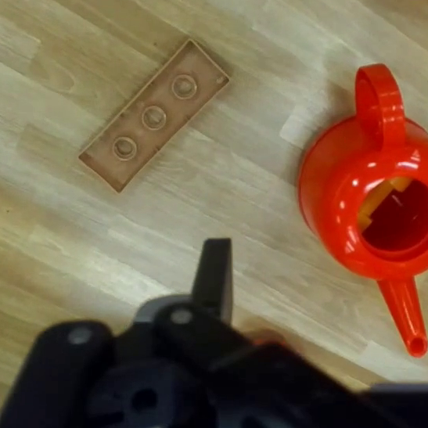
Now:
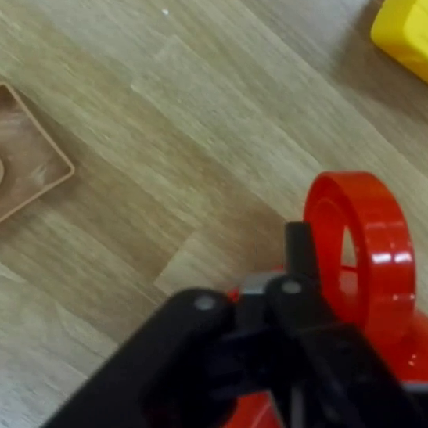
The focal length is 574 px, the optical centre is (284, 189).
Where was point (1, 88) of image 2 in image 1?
[189, 42]
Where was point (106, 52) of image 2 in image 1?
[236, 11]
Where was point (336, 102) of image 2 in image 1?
[370, 16]
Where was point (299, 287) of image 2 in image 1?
on the gripper
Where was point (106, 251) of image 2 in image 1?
[252, 120]
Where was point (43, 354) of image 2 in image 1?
[228, 177]
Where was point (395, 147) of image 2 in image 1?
[410, 38]
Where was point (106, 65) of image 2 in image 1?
[237, 18]
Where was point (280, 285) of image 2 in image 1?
on the gripper
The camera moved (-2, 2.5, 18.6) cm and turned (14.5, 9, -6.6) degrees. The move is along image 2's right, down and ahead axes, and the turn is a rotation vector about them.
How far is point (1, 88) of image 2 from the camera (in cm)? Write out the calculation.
Same point in image 1: (189, 42)
Lens distortion: small
Corrected for the turn = (189, 42) rotated by (-14.5, -9, 6.6) degrees = (107, 173)
Parallax in x = 107 − 1 = 106 px
Pixels from centre = 107 − 284 = -177 px
Depth = (focal length × move right − pixels from centre × move ahead) ÷ parallax = (574 × (-2) − (-177) × 18.6) ÷ 106 = (-1148 − (-3292.2)) ÷ 106 = 2144.2 ÷ 106 = 20.2 cm
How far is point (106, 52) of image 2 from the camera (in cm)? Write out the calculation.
Same point in image 1: (236, 11)
Lens distortion: small
Corrected for the turn = (236, 11) rotated by (-14.5, -9, 6.6) degrees = (160, 150)
Parallax in y = 150 − 52 = 98 px
Pixels from centre = 150 − 189 = -39 px
Depth = (focal length × move down − pixels from centre × move ahead) ÷ parallax = (574 × 2.5 − (-39) × 18.6) ÷ 98 = (1435 − (-725.4)) ÷ 98 = 2160.4 ÷ 98 = 22.0 cm
